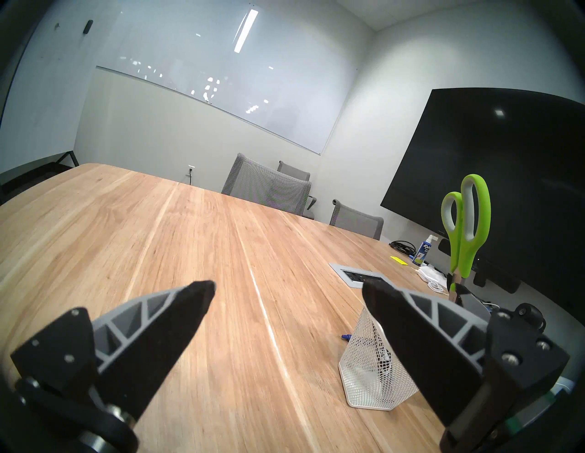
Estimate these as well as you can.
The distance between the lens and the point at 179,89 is 2.07 m.
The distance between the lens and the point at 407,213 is 1.43 m.
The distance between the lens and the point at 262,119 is 2.46 m.
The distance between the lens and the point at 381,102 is 2.09 m.
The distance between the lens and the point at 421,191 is 1.37 m.
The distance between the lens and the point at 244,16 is 1.98 m.
